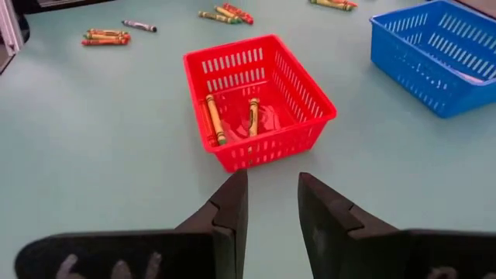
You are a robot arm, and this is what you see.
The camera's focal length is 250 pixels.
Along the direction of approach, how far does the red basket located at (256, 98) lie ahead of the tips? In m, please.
roughly 0.215m
